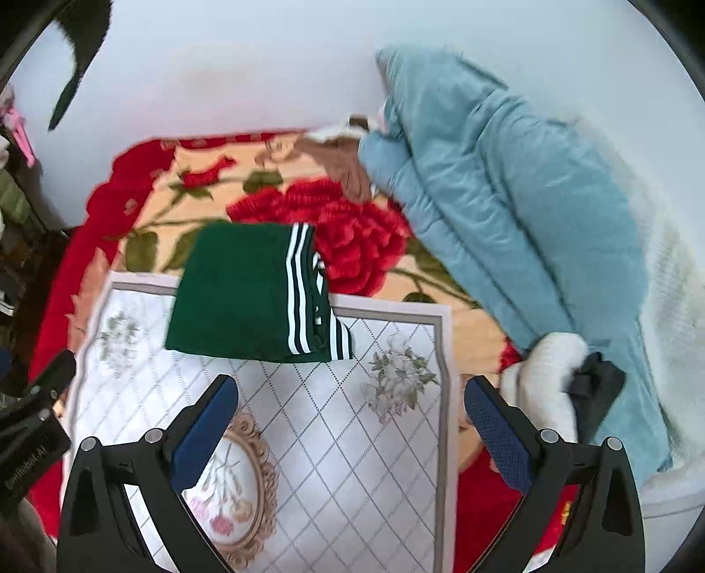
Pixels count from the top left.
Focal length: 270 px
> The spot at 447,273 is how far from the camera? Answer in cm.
69.4cm.
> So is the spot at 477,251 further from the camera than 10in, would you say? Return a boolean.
True
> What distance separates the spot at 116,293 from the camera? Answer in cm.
52.7cm.
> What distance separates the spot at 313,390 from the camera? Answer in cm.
49.9cm.
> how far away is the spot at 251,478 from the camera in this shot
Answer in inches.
15.9in.
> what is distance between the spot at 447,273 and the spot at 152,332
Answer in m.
0.753m.
